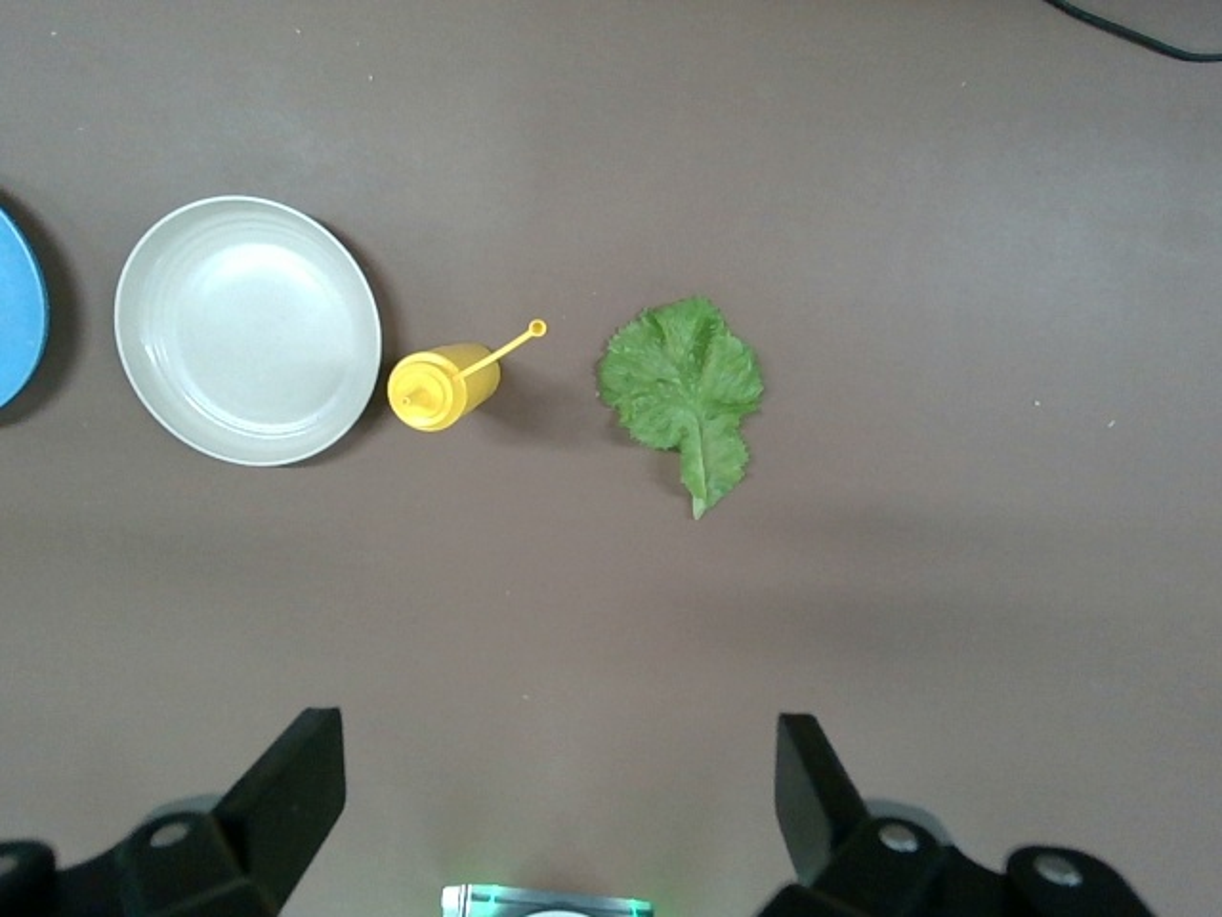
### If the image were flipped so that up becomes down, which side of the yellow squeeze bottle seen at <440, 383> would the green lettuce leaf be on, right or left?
right

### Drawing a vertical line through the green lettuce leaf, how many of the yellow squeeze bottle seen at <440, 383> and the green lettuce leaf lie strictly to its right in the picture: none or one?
none

